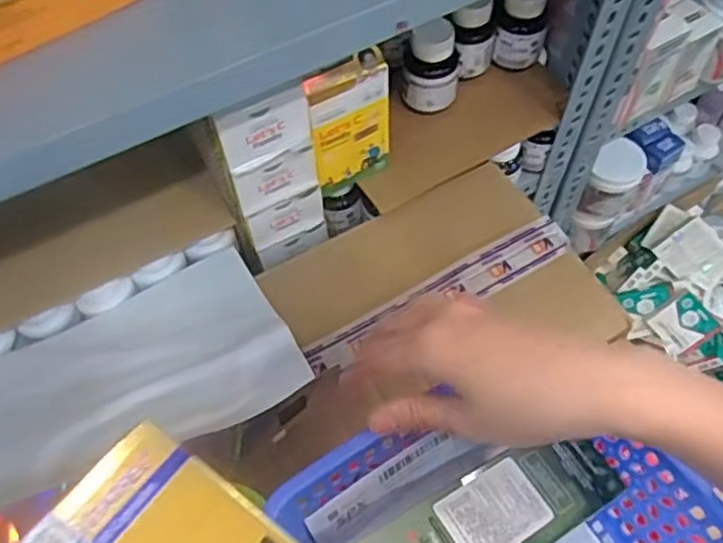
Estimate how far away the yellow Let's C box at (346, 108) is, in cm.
60.6
